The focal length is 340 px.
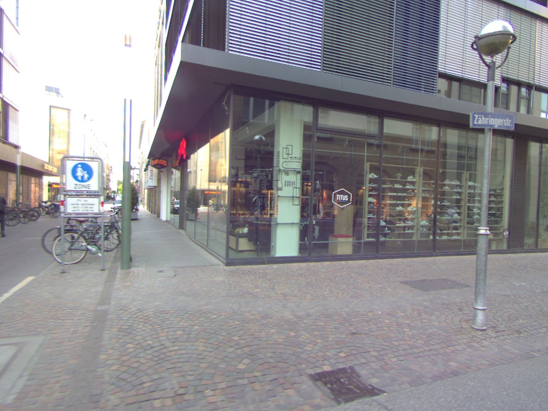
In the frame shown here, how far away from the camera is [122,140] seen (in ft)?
22.1

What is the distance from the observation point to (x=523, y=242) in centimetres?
1180

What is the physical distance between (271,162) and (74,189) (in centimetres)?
424

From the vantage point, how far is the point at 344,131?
8.48 meters

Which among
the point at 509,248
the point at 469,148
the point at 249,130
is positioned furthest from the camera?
the point at 469,148

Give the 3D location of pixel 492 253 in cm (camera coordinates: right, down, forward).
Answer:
(664, 140, 1026)

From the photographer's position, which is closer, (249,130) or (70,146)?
(249,130)

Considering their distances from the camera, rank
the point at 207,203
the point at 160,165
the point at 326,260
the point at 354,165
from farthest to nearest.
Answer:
the point at 160,165 > the point at 354,165 > the point at 207,203 > the point at 326,260

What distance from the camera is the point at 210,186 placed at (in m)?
9.05

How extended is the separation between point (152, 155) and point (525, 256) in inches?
692

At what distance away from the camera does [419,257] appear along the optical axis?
9115mm

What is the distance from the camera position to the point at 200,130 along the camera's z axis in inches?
504

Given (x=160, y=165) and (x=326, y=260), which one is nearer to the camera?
(x=326, y=260)

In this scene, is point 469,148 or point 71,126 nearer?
point 469,148

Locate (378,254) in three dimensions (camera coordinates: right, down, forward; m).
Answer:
(2.78, 1.26, 8.99)

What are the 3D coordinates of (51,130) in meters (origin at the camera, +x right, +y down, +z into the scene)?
(-39.09, -12.59, 59.50)

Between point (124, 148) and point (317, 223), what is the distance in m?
5.68

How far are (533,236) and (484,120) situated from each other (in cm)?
1005

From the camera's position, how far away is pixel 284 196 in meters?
8.43

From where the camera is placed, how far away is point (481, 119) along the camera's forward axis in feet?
13.6

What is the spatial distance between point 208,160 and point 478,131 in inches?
255

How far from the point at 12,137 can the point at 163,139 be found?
21.0 meters

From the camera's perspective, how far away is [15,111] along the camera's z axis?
2869 centimetres
